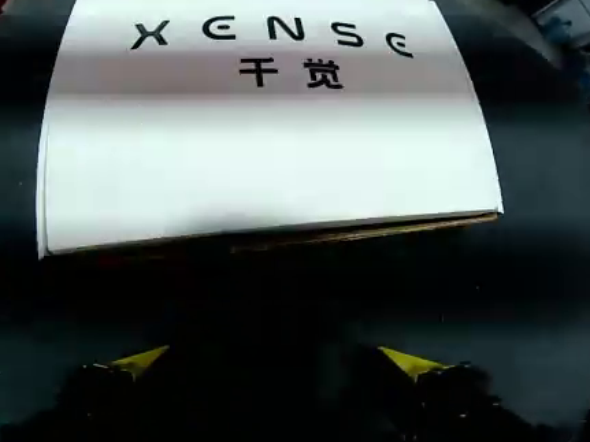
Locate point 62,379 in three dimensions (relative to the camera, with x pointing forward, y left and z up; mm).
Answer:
(97, 122, -80)

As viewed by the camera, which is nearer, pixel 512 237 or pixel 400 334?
pixel 400 334

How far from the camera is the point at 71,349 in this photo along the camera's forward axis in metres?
0.102

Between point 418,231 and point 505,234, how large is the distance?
0.087 meters

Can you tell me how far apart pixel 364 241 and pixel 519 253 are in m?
0.141

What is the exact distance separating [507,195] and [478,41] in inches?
6.14

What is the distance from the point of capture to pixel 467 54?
186 mm

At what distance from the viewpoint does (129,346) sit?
10.9 cm

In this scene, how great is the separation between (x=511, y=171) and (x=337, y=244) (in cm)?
16.5

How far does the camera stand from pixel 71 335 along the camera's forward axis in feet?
0.338

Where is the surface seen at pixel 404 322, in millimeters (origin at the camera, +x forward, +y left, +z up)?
(142, -60, -53)

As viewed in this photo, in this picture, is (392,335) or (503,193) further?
(503,193)

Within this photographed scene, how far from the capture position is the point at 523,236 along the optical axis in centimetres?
17.5

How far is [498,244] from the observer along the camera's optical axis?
0.544 ft

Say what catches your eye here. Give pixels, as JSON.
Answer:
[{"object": "box", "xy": [267, 107]}]

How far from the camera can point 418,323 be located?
143mm

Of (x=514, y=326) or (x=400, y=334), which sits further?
(x=514, y=326)

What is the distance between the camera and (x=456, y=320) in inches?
5.91
